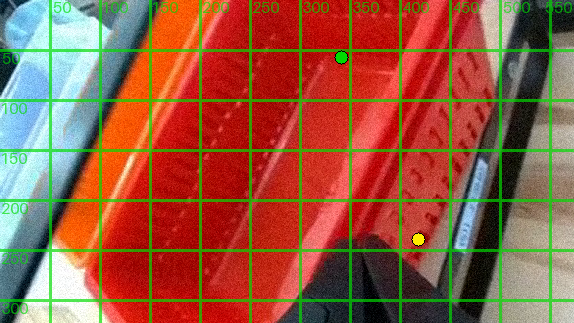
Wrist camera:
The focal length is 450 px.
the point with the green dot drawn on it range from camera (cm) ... 22.8
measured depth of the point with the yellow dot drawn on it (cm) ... 16.5
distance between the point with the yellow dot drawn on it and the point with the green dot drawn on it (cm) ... 10.6
